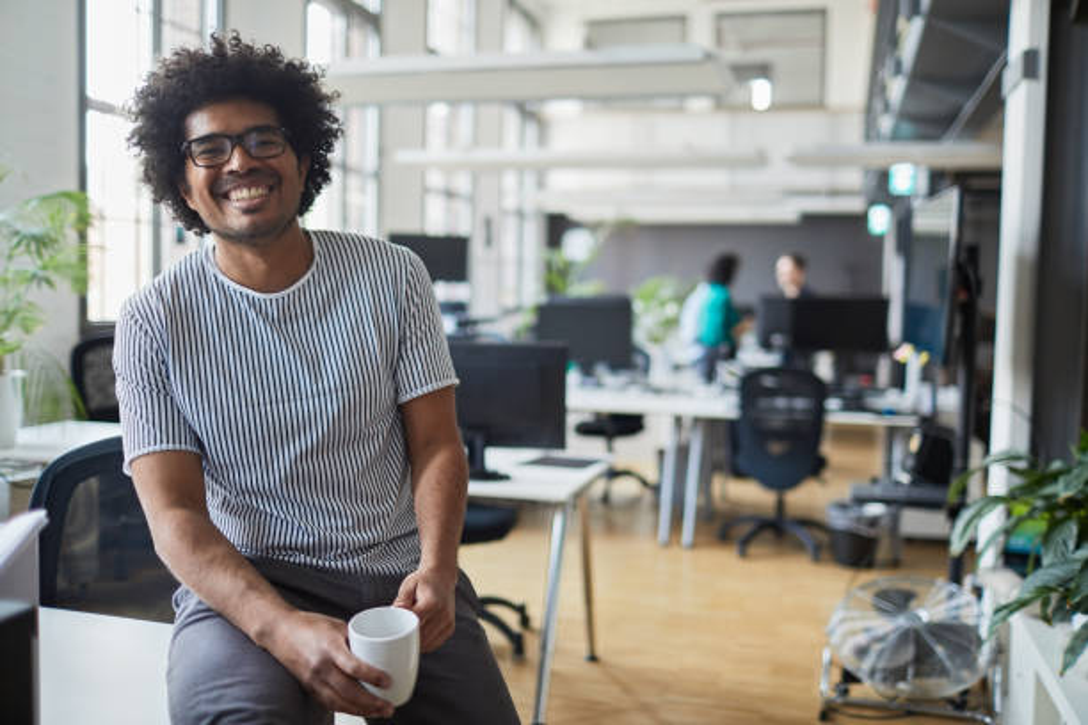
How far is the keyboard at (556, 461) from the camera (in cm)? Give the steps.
Opposite edges: (523, 463), (599, 460)
True size ≈ 28.6 cm
Apparent size = √((599 - 523)² + (463 - 460)²) = 76 px
Focal length ≈ 960 px
Depth = focal length · true size / apparent size = 960 · 28.6 / 76 = 361.3 cm
